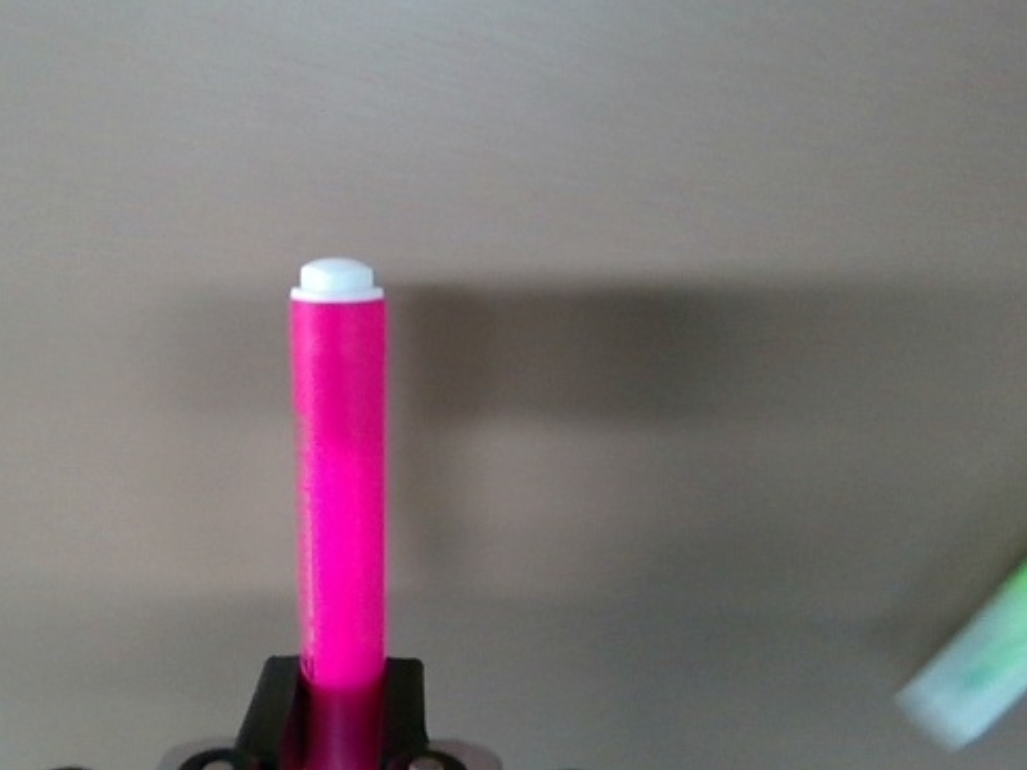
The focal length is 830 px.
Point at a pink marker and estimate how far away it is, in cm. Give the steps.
Location: (336, 302)
Opposite edges: (300, 534), (383, 534)
Apparent span = 383 - 300 = 83 px
Physical span: about 1.3 cm
Depth = focal length * physical span / apparent span = 830 * 1.3 / 83 = 13.0 cm
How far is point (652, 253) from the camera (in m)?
0.157
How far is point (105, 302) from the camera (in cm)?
17.4
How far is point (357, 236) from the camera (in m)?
0.163
